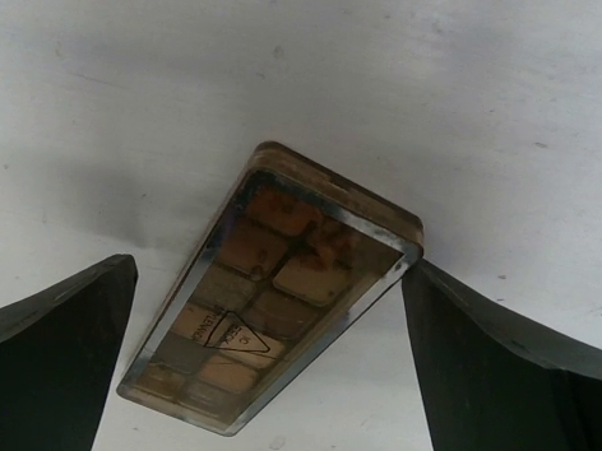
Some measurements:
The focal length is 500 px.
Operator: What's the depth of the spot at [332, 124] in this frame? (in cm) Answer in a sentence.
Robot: Its depth is about 12.1cm.
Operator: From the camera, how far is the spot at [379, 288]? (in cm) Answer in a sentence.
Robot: It's 14.9cm away.
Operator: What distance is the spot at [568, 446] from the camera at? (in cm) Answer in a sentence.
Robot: The depth is 6.5cm.
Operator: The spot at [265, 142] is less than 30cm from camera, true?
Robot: yes
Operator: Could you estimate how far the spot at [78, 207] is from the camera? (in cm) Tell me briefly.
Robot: Depth: 14.7cm.
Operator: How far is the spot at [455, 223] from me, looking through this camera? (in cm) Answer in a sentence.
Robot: It's roughly 13.8cm from the lens.
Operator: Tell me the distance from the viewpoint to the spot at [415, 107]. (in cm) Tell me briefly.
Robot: 11.6cm, roughly.
